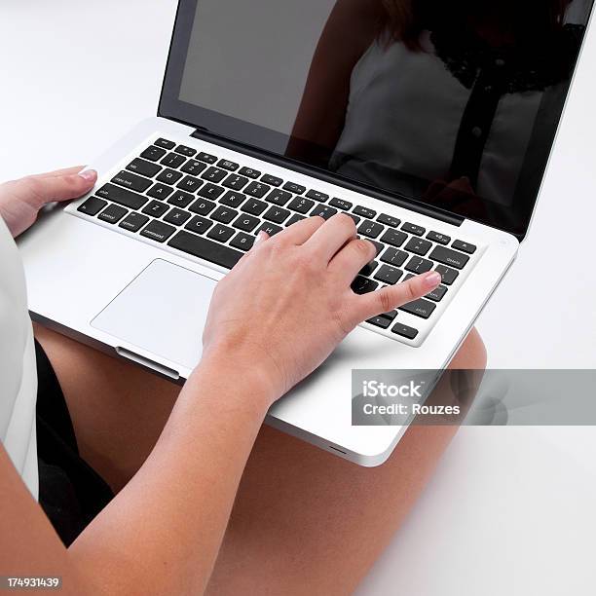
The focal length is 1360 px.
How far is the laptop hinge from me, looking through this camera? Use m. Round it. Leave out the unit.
1.02

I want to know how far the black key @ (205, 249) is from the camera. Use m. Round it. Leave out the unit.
0.96

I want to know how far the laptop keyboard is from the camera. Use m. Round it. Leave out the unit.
1.00

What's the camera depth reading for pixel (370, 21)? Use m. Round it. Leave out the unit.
0.99

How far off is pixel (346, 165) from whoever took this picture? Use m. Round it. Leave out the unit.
1.02

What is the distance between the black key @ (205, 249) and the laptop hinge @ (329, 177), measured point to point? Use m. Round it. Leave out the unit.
0.12

